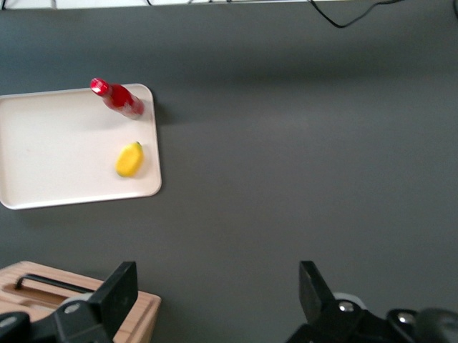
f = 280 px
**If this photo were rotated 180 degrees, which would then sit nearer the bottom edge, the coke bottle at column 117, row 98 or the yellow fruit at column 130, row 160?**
the coke bottle

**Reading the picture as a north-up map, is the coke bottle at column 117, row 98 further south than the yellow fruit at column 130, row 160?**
no

